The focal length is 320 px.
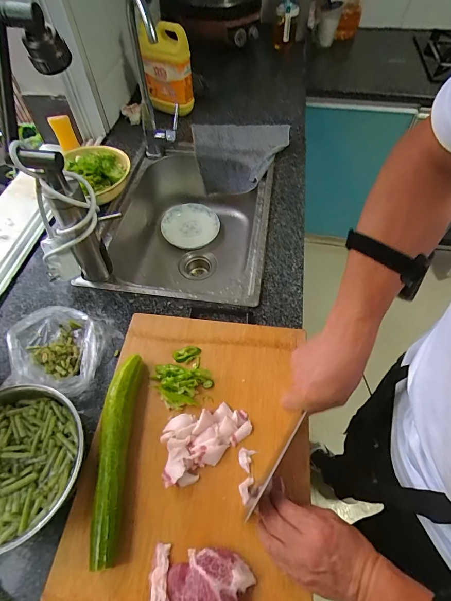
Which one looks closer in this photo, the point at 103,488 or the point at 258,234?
the point at 103,488

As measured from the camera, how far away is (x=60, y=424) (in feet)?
1.486

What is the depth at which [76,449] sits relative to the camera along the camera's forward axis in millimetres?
436

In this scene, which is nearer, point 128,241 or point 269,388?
point 269,388

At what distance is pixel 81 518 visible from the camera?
0.422 m

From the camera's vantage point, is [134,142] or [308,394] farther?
[134,142]

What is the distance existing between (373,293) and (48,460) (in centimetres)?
46.6

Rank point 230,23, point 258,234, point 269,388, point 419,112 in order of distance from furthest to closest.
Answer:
point 230,23, point 419,112, point 258,234, point 269,388

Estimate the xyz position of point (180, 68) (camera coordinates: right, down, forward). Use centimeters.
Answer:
(-12.7, -65.8, 91.6)

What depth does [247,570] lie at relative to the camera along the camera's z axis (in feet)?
1.258

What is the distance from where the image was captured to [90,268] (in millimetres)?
646

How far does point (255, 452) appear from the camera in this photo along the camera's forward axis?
46.5 centimetres

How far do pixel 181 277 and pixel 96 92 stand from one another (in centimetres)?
56.2

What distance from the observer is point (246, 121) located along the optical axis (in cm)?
119.4

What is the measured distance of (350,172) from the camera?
4.794ft

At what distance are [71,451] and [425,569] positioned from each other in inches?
29.36

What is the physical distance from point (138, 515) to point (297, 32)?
1690 millimetres

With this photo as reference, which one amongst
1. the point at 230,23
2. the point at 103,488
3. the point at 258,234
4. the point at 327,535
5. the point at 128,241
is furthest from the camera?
the point at 230,23

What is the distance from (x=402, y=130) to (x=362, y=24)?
0.521 m

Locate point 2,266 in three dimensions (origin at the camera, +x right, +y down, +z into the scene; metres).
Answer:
(-0.495, -0.076, 0.720)

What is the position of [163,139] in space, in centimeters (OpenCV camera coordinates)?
(-17.0, -44.2, 88.9)

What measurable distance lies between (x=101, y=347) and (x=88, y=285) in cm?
15.1

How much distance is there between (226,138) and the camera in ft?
3.225
